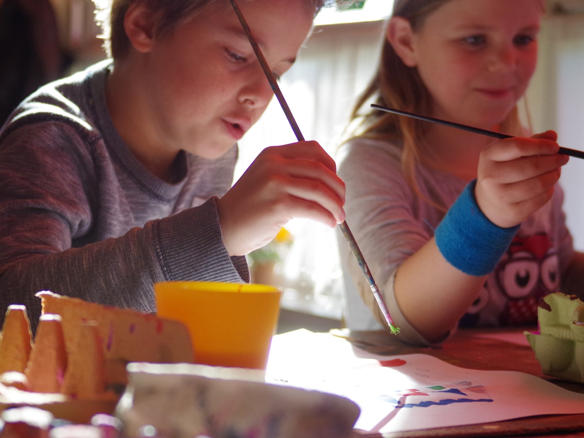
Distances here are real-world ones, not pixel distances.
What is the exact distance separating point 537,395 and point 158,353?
354mm

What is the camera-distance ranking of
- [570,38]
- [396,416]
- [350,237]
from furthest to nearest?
[570,38], [350,237], [396,416]

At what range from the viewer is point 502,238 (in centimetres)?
86

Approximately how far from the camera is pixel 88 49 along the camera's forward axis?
3.21 metres

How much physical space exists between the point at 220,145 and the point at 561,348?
1.76ft

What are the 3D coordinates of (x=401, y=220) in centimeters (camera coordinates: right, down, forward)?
(16, 0, 110)

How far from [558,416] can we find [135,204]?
694 millimetres

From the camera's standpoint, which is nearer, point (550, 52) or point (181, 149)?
point (181, 149)

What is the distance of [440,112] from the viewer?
1287 mm

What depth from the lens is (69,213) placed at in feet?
2.81

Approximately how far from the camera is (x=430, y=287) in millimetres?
922

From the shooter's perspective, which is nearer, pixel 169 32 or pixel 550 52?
pixel 169 32

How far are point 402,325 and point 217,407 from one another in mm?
616

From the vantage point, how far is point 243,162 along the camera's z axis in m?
2.09

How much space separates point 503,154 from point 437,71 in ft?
1.50

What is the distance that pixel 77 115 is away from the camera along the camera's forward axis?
1004 mm

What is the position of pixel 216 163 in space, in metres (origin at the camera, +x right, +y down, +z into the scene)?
(-0.13, -0.09, 1.28)

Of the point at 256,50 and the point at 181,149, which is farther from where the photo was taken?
the point at 181,149

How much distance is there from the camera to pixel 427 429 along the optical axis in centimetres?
52

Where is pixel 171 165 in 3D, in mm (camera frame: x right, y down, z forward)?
(-189, -84, 1178)

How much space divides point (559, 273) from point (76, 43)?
8.47 feet

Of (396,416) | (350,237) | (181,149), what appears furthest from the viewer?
(181,149)

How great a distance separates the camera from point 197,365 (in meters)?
0.48
